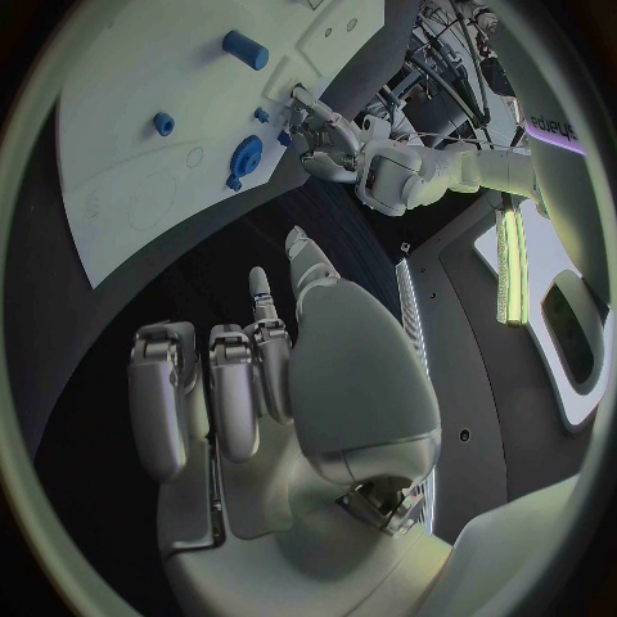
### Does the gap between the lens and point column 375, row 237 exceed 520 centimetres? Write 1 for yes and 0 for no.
0

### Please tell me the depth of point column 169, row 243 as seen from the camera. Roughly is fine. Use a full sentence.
Measured from the camera, point column 169, row 243 is 23 centimetres away.

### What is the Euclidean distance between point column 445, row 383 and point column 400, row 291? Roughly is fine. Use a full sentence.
The Euclidean distance from point column 445, row 383 to point column 400, row 291 measures 133 centimetres.

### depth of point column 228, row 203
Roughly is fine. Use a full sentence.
From the lens, point column 228, row 203 is about 32 centimetres away.

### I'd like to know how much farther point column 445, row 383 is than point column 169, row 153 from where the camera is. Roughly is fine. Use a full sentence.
From the viewpoint, point column 445, row 383 is farther than point column 169, row 153 by approximately 95 centimetres.

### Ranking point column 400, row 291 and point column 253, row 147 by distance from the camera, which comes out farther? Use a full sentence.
Seen from the camera, of point column 400, row 291 and point column 253, row 147 the further one is point column 400, row 291.

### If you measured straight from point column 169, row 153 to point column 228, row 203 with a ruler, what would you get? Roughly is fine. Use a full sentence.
Point column 169, row 153 and point column 228, row 203 sit about 22 centimetres from each other.

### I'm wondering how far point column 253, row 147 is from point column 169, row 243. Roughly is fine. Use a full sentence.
The segment joining point column 169, row 243 and point column 253, row 147 has a length of 18 centimetres.

